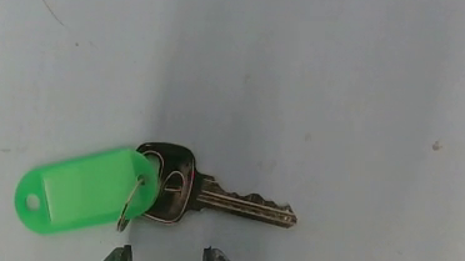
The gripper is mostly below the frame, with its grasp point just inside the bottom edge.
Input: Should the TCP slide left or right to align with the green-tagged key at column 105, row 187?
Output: left
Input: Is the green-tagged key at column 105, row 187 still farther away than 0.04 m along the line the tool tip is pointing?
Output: no
